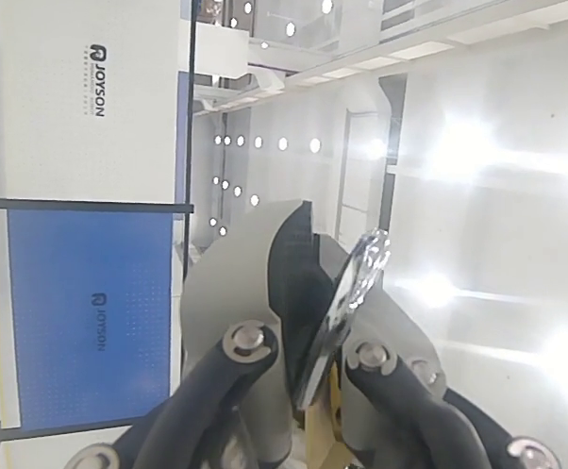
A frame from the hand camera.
Work out how much farther the surface at (515, 199) lies from the camera than the surface at (98, 201) does. In m, please. Answer in JSON.
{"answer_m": 1.64}
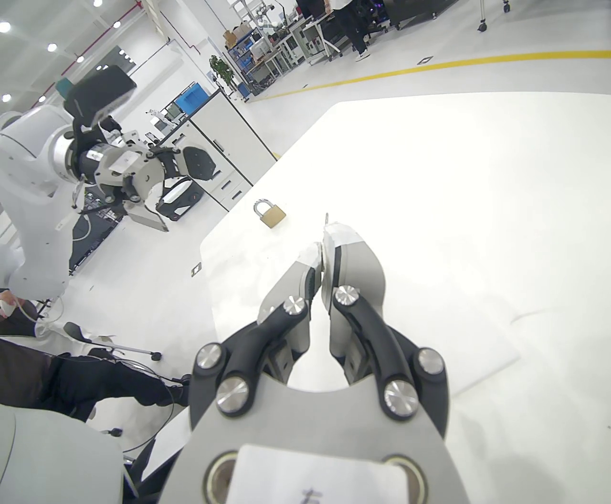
Work out how much farther the surface at (127, 332) lies from the camera than the thin white mat near (513, 355) does. In m, please. Answer in JSON.
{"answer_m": 2.05}
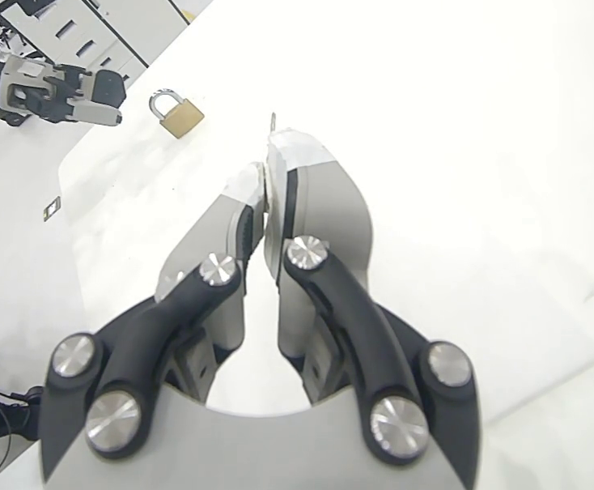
Work out how much farther the surface at (152, 187) lies from the camera than the surface at (513, 296) does. In m, please. Answer in JSON.
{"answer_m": 0.21}
